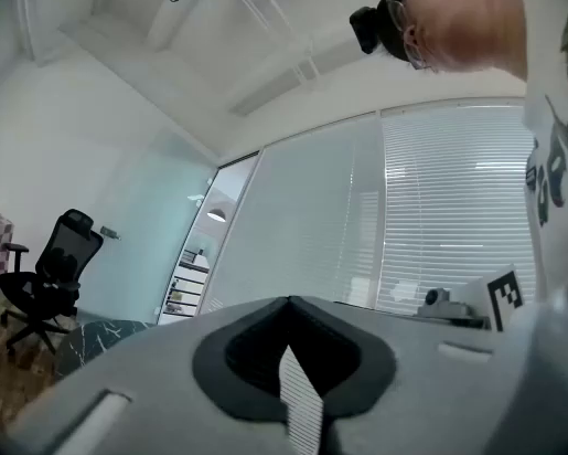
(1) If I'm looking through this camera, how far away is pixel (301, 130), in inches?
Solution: 53 inches
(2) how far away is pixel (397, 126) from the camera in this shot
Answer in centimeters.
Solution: 80 centimeters
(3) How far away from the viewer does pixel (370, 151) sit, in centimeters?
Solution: 86 centimeters
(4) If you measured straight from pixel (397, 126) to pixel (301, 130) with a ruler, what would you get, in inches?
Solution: 31 inches
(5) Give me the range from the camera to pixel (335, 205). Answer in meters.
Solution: 0.87 meters
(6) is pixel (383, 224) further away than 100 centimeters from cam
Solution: Nope
